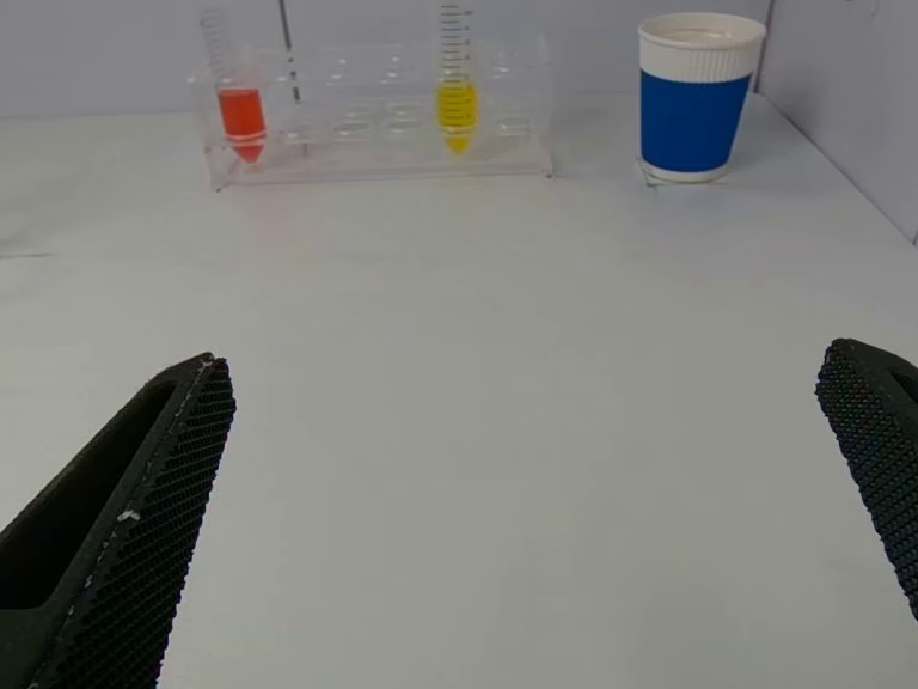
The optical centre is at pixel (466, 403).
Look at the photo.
**Question:** in camera coordinates (x forward, y left, z up), what is the position of the red-filled test tube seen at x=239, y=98? use cm.
**Answer:** (51.4, 15.0, 20.2)

**Question:** Determine the vector, in cm, from the camera's origin to the blue cup, with components along x forward, y left, z up.
**Answer:** (45.5, -13.8, 20.9)

